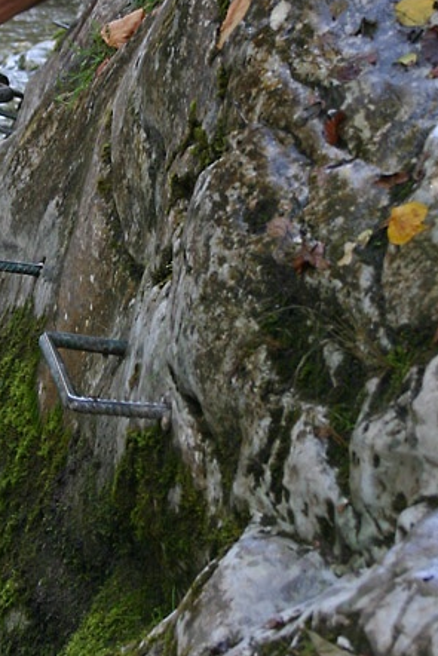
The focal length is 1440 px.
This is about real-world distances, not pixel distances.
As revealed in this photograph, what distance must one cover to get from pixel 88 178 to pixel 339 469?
1565 millimetres

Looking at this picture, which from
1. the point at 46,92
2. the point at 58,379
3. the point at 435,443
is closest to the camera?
the point at 435,443

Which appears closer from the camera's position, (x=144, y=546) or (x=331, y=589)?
(x=331, y=589)

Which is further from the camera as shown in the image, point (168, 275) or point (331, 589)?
point (168, 275)

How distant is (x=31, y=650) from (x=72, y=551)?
35 cm

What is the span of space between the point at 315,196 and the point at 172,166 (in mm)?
580

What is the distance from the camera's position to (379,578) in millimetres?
2144

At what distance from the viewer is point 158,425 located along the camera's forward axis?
298cm

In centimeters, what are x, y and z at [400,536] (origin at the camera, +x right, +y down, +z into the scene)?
(27, 31, 222)

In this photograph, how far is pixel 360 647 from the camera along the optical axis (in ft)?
6.96

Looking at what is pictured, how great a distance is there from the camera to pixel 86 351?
333cm

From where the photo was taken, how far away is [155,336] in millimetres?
3068

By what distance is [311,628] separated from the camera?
2.24 metres

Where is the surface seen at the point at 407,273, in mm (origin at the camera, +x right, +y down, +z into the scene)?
(319, -93, 2461)

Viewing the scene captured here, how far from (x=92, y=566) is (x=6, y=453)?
0.70 meters

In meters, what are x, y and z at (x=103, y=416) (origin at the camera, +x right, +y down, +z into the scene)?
(-0.26, 0.20, 3.27)

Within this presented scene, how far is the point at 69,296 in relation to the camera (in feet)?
12.2

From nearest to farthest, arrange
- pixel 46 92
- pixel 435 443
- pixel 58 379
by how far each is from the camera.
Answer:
pixel 435 443
pixel 58 379
pixel 46 92

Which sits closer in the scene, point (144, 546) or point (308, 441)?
point (308, 441)

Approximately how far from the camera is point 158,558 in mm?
3004

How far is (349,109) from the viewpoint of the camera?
9.00 ft

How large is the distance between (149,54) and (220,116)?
490 mm

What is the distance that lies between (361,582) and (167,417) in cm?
84
